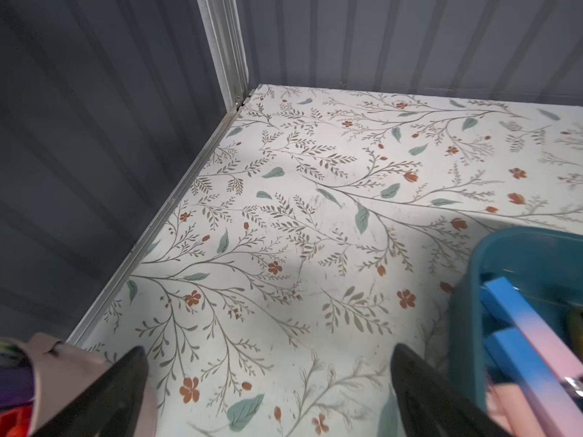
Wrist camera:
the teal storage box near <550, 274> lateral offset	right by 23 centimeters
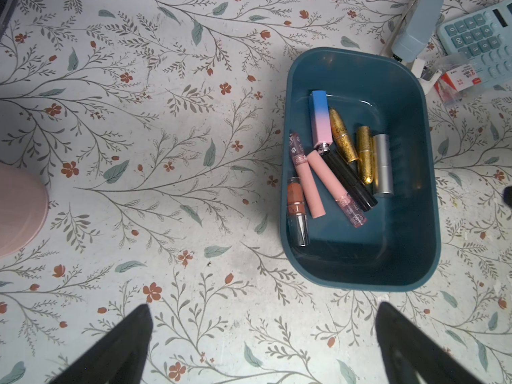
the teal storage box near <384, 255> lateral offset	right by 15 centimeters
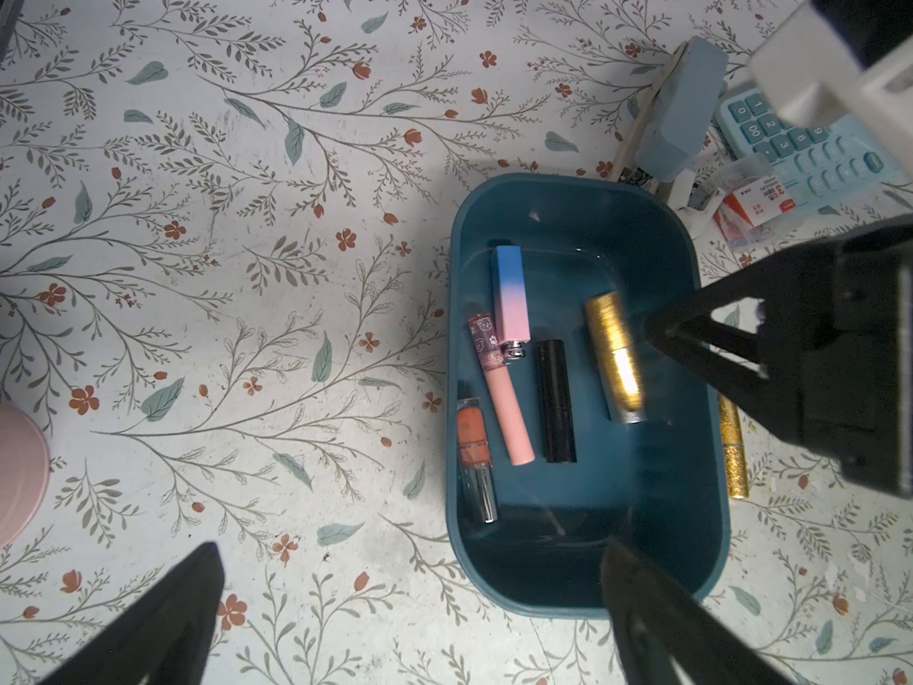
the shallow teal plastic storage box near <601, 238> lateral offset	right by 15 centimeters
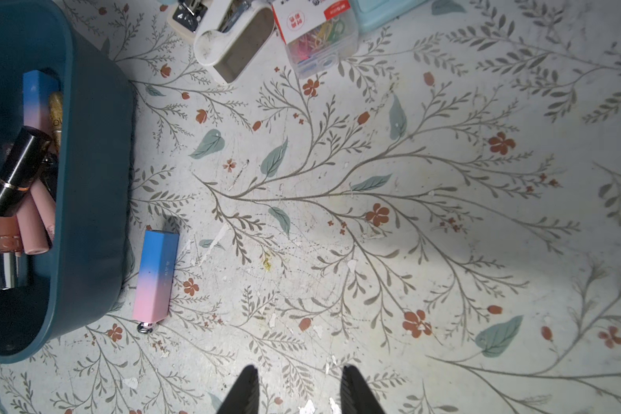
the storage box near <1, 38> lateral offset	left by 23 centimeters
